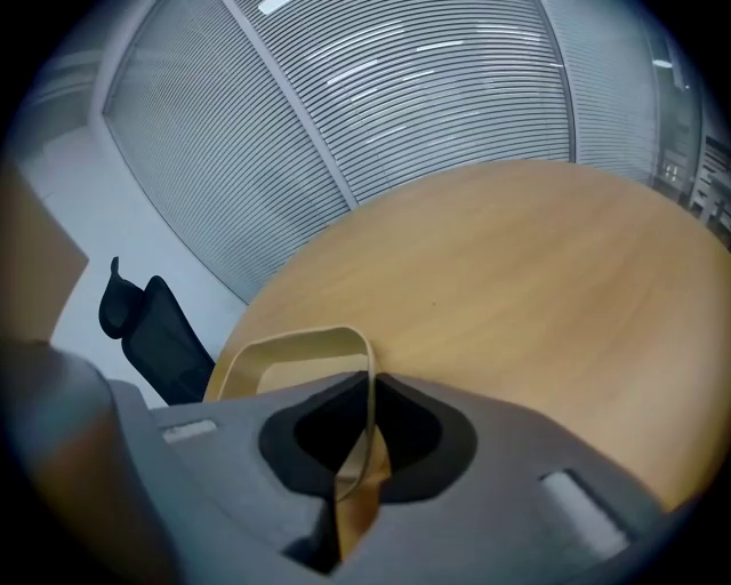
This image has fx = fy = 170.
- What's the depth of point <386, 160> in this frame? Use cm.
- About 61.9 centimetres from the camera.
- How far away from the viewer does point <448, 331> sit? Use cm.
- Looks like 16.6 centimetres.
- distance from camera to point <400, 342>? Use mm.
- Looks like 182 millimetres.
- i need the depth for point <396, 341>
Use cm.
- Approximately 18.5 centimetres.
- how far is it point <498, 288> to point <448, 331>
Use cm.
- 8.0 centimetres or so.
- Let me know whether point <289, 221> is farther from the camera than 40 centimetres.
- Yes.
